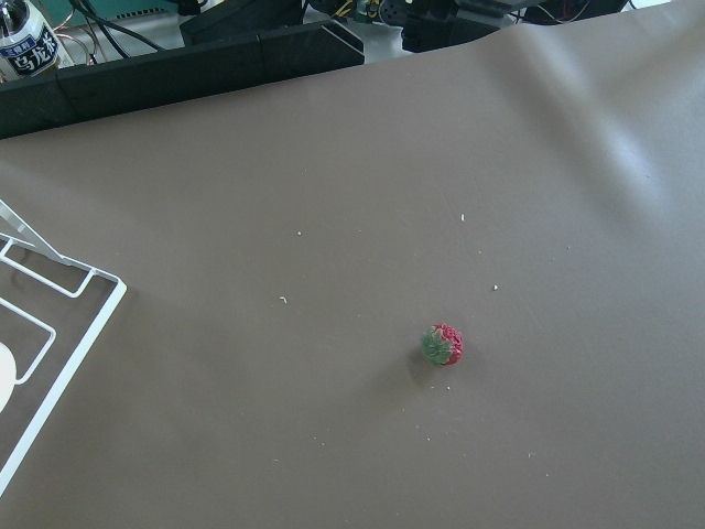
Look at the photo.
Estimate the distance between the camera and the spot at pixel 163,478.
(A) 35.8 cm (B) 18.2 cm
A
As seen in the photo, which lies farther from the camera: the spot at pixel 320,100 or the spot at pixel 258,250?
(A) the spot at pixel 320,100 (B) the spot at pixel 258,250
A
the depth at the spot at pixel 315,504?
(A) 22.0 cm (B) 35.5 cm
B
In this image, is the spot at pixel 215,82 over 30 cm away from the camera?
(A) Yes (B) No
A
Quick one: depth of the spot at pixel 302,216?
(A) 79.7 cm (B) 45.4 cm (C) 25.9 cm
B
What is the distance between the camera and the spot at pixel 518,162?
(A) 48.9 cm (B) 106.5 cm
A
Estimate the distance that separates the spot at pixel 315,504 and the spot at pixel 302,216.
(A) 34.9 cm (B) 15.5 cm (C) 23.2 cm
C
